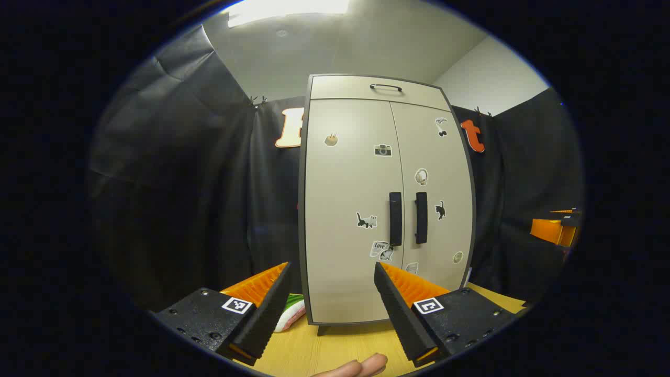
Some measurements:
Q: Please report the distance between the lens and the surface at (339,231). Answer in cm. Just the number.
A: 38.5
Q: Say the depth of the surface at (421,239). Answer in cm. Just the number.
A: 35.4
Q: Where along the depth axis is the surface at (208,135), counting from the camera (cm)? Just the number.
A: 48.1
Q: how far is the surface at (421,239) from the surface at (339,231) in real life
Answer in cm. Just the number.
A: 20.4
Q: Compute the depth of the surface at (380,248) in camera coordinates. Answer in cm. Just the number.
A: 38.2
